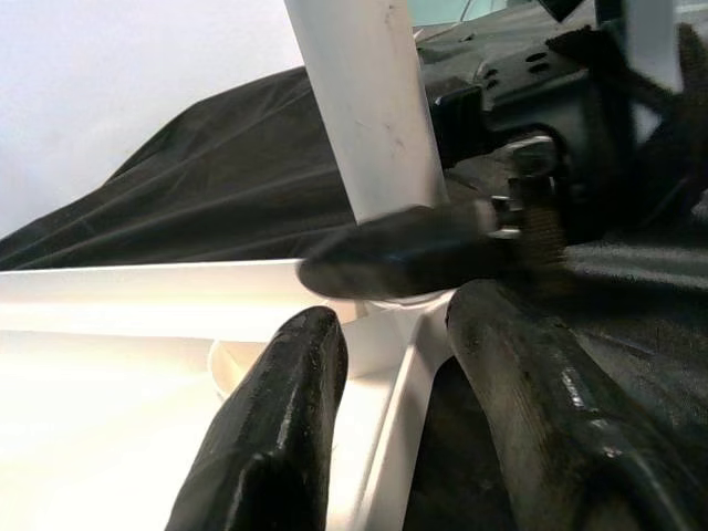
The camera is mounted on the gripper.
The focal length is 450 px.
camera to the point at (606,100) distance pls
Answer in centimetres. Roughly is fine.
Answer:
Roughly 12 cm from the viewpoint.
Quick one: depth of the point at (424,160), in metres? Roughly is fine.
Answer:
Around 0.14 m.
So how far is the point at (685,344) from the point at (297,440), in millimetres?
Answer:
157 mm
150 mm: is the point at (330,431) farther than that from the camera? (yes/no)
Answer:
no
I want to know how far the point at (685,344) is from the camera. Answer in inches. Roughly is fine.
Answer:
Close to 6 in.
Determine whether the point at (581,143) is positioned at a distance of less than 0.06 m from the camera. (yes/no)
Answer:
no
